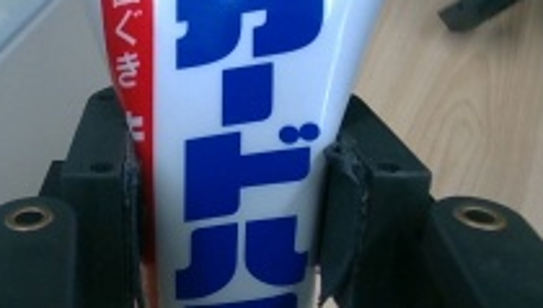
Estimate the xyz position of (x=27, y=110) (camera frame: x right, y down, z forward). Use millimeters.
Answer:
(-92, -16, 198)

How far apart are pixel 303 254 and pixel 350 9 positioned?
4.1 cm

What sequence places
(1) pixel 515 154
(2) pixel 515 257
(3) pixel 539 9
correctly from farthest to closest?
1. (3) pixel 539 9
2. (1) pixel 515 154
3. (2) pixel 515 257

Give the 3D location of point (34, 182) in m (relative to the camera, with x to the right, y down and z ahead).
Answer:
(-0.101, 0.012, 0.227)

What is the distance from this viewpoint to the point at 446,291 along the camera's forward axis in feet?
0.241

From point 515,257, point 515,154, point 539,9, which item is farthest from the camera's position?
point 539,9

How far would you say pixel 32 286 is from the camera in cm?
6.0

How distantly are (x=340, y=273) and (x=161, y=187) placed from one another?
0.031 metres

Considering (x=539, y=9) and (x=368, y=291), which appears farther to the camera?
(x=539, y=9)

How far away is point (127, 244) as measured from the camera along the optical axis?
0.082 m

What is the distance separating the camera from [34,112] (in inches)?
8.03

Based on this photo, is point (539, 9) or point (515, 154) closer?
point (515, 154)

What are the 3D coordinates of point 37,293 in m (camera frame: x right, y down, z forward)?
(-0.026, 0.015, 0.059)

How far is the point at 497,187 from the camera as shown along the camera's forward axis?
0.285 m

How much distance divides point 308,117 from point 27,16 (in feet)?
0.411

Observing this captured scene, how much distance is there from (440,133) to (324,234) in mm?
215

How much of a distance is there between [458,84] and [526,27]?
67 millimetres

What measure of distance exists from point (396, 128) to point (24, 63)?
186mm

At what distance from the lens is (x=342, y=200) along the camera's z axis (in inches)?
3.54

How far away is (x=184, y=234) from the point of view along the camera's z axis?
92 millimetres

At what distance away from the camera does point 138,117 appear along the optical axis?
8.6 cm

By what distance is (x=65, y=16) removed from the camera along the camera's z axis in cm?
18.8
